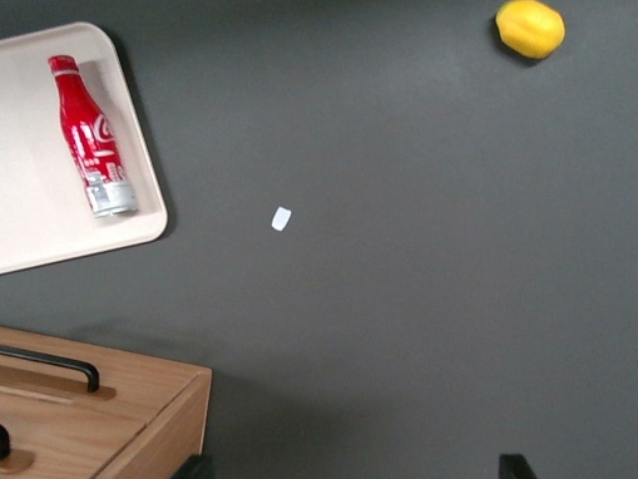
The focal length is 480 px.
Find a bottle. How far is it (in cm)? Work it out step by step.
Location: (84, 124)
Edges: (68, 143), (110, 127)
Apparent span = √((110 − 68)² + (143 − 127)²) = 45 px
Physical span ≈ 5.1 cm
Depth = focal length × physical span ÷ apparent span = 480 × 5.1 ÷ 45 = 54.4 cm
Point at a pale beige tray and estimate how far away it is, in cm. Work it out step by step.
Location: (34, 221)
Edges: (26, 35), (73, 257)
Apparent span = √((73 − 26)² + (257 − 35)²) = 227 px
Physical span ≈ 27.4 cm
Depth = focal length × physical span ÷ apparent span = 480 × 27.4 ÷ 227 = 57.9 cm
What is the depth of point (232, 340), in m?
0.683
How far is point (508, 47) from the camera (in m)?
0.599
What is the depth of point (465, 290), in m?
0.672
